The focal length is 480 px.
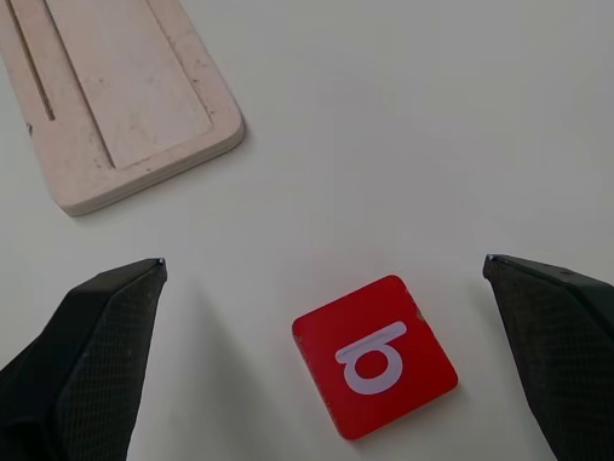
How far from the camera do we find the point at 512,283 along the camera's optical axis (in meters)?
0.10

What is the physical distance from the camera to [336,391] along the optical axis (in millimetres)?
110

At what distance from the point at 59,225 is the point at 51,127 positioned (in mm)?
32

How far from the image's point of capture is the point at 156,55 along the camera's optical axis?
0.16 metres

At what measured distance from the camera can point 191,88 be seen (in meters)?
0.15

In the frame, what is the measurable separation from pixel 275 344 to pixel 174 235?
44 mm

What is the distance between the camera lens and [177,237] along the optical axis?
0.14 metres

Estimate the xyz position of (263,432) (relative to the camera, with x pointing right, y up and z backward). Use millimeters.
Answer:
(-11, -51, -119)

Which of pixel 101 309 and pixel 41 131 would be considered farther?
pixel 41 131

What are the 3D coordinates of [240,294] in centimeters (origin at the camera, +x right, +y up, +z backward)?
(-1.9, -1.8, -13.3)

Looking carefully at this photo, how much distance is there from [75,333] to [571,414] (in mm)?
75

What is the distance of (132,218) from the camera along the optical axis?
14.2 cm

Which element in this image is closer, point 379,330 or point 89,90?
point 379,330

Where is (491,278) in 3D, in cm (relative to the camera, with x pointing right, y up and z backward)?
(4.0, -1.1, -10.6)

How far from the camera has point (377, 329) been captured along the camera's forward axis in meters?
0.12

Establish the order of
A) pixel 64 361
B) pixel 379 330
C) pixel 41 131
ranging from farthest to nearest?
pixel 41 131, pixel 379 330, pixel 64 361

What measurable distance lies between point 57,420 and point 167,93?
11.9 centimetres

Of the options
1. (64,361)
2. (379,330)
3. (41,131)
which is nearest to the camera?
(64,361)

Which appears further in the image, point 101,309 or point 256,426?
point 256,426

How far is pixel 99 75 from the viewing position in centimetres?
15.3

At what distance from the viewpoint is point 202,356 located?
0.12 meters

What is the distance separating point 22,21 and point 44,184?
0.206ft

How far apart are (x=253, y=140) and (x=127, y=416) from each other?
94 millimetres
